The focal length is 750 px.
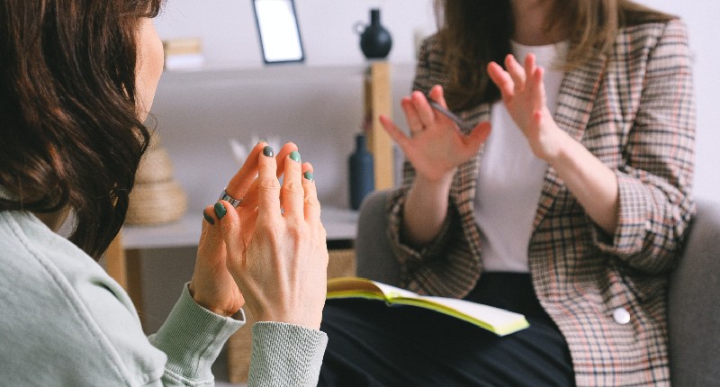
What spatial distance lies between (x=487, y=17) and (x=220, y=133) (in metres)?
1.20

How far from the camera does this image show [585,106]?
1.32 metres

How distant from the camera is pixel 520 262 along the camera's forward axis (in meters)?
1.34

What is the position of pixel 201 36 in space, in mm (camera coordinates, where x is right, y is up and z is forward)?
(-514, 508, 2416)

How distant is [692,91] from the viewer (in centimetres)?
131

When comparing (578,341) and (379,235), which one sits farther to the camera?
(379,235)

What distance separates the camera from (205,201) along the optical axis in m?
2.50

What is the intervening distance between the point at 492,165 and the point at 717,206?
388 millimetres

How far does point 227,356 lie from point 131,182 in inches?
64.5

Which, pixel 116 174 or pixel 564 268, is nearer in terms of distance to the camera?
pixel 116 174

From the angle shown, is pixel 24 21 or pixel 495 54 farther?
pixel 495 54

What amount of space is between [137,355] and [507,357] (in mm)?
709

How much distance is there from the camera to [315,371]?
2.34 ft

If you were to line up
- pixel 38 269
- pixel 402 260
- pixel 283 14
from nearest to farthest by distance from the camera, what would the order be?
pixel 38 269 < pixel 402 260 < pixel 283 14

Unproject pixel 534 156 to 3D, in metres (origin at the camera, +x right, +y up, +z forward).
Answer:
(0.32, 0.07, 1.37)

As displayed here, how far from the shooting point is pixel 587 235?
1295mm

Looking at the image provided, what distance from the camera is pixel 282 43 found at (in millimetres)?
2240

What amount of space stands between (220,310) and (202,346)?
0.20 feet

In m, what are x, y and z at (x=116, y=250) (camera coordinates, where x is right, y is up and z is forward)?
(-0.70, -0.16, 2.13)

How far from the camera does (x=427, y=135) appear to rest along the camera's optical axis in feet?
4.37

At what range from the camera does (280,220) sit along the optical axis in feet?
2.37

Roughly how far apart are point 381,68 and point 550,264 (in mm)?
966

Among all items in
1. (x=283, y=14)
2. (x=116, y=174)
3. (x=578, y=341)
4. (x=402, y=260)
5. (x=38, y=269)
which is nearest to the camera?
(x=38, y=269)
